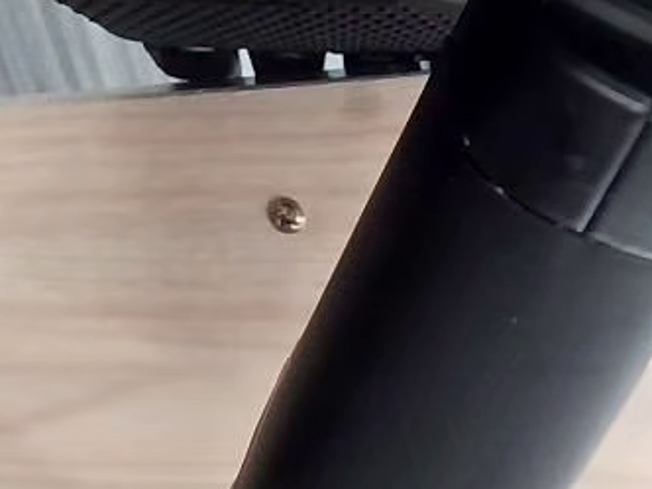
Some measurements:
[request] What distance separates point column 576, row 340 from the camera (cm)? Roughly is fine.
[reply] 5
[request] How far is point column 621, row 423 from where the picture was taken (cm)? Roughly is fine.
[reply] 16
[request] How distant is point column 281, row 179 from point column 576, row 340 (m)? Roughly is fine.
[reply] 0.10
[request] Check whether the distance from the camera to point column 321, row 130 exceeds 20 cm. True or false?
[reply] False.
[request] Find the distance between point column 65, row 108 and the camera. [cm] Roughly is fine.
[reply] 16
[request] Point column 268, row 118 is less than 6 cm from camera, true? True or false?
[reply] False.
